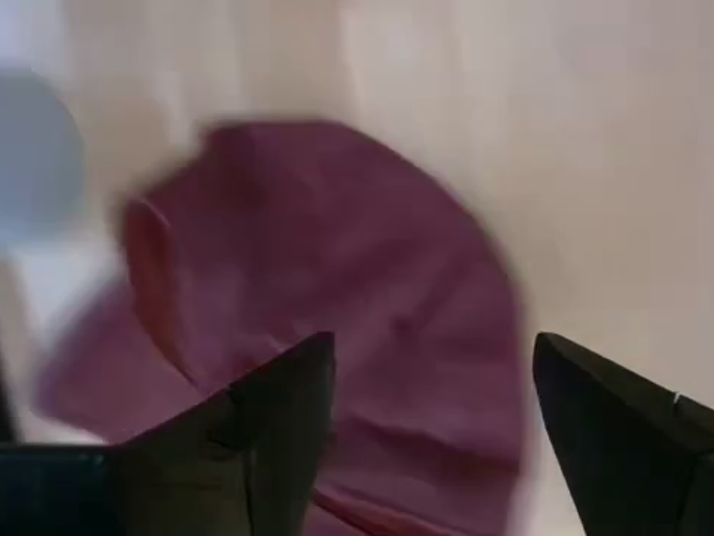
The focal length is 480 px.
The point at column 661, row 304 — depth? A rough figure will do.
0.19 m

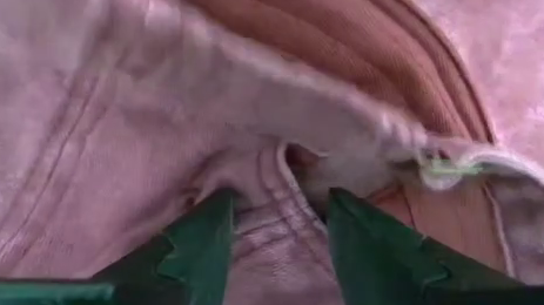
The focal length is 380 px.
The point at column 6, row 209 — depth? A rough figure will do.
0.11 m

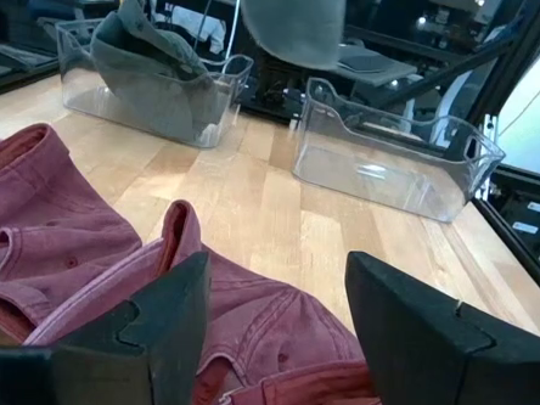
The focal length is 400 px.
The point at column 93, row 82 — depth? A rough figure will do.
0.49 m

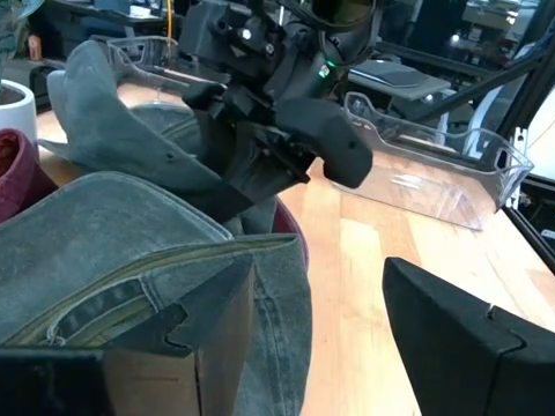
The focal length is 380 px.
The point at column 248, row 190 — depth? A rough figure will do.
0.24 m

